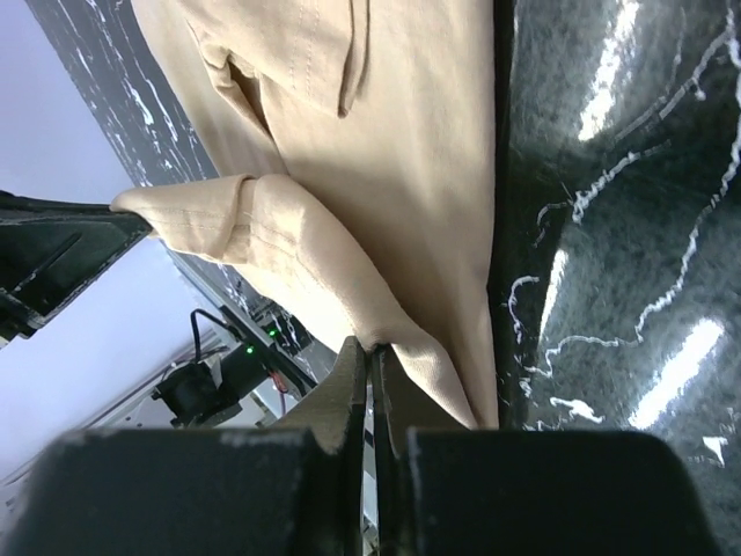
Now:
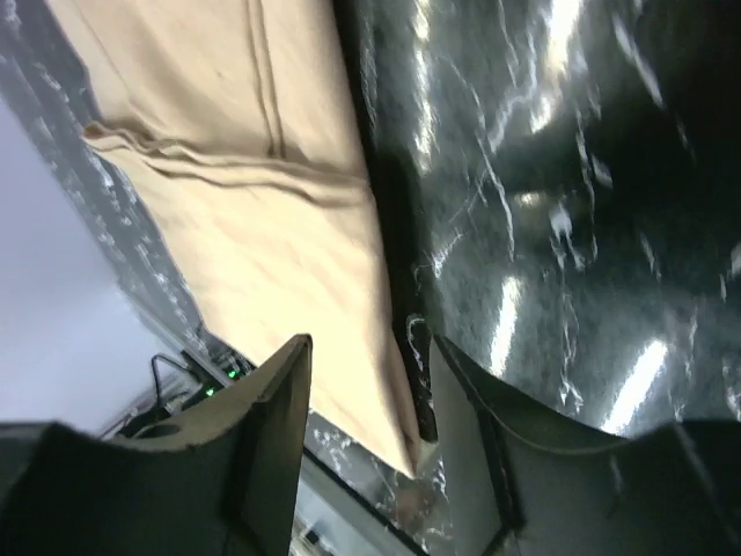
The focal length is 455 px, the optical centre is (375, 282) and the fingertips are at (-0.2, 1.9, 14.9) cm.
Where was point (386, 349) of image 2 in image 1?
[477, 316]
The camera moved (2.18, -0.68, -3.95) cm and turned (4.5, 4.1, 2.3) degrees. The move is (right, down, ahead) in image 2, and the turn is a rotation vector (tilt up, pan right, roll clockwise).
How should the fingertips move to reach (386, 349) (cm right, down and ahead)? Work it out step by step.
In image 1: (477, 316)
Lens distortion: small
Corrected for the turn = (477, 316) rotated by (-4.5, -4.1, -2.3) degrees = (446, 348)
Disparity in x = 446 - 386 = 60 px
Pixels from centre = 446 - 375 = 71 px
Depth = (focal length · move right - pixels from centre · move ahead) / disparity = (455 · 2.18 - 71 · (-3.95)) / 60 = (991.9 - (-280.45)) / 60 = 1272.35 / 60 = 21.2 cm
Right of the camera = (x - centre x) · depth / focal length = (386 - 375) · 21.2 / 455 = 0.5 cm
Down from the camera = (y - centre y) · depth / focal length = (349 - 282) · 21.2 / 455 = 3.1 cm
Offset = (right, down, depth) - fingertips = (0.5, 3.1, 21.2) - (-0.2, 1.9, 14.9) = (0.7, 1.2, 6.3) cm
Between the fingers? no
